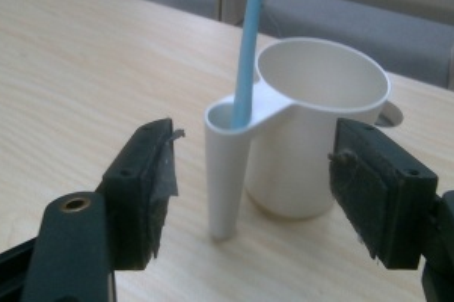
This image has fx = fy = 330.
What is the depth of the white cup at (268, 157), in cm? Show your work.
True size ≈ 13.9 cm
Edges: (227, 237), (329, 42)
Size in pixels = √((329 − 227)² + (237 − 42)²) = 220 px
Depth = focal length × true size / size in pixels = 330 × 13.9 / 220 = 20.9 cm
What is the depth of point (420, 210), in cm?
7.0
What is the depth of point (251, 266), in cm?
19.5
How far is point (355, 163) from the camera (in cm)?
8.6
